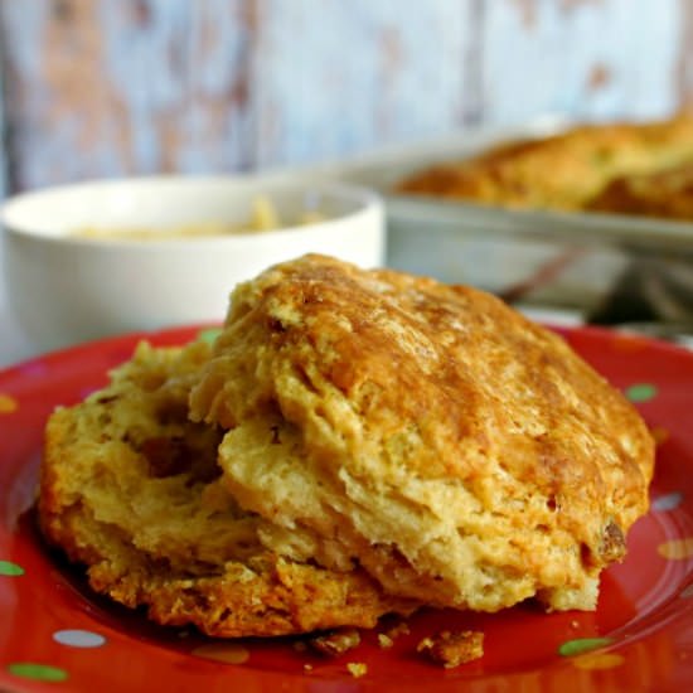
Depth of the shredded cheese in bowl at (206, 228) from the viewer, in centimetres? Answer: 49.3 centimetres
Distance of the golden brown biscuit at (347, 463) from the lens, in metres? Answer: 0.273 metres
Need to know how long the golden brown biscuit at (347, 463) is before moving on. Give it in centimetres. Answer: 9.9 centimetres
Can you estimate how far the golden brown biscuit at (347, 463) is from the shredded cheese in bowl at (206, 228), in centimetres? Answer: 23.0 centimetres
